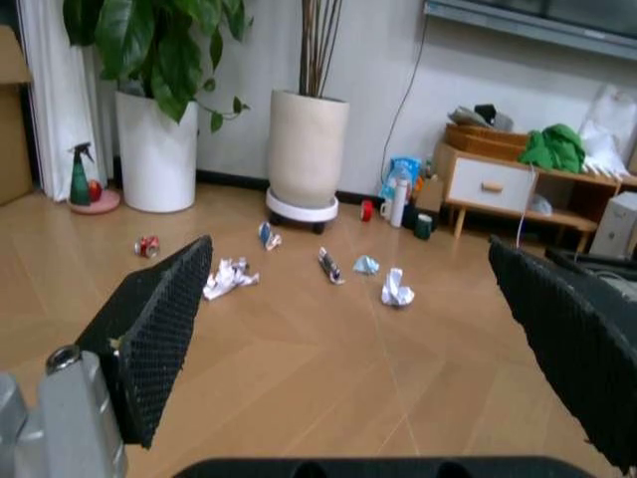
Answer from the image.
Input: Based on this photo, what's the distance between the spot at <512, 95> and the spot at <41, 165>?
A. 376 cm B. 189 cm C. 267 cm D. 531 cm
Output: C
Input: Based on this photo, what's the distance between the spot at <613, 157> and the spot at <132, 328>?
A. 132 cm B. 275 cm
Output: B
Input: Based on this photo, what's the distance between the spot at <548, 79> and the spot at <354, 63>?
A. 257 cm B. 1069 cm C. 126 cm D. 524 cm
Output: C
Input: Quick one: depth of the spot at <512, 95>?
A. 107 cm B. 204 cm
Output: B
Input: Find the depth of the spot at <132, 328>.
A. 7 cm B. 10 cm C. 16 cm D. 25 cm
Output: A
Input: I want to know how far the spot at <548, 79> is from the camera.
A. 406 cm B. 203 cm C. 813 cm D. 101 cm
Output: B
